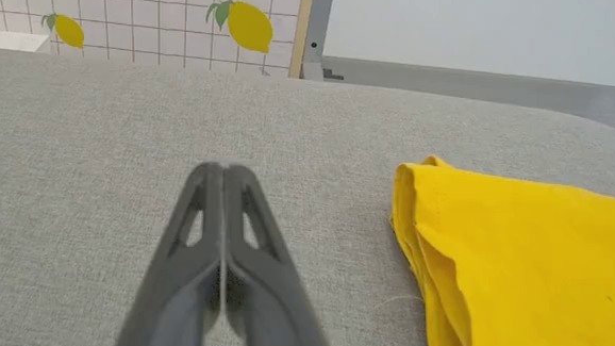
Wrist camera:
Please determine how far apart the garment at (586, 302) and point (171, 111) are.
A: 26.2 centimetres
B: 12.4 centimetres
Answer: A: 26.2 centimetres
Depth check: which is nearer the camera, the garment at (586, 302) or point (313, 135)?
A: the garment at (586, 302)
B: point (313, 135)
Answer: A: the garment at (586, 302)
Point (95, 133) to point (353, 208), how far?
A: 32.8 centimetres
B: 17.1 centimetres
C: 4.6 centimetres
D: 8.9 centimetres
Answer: B: 17.1 centimetres
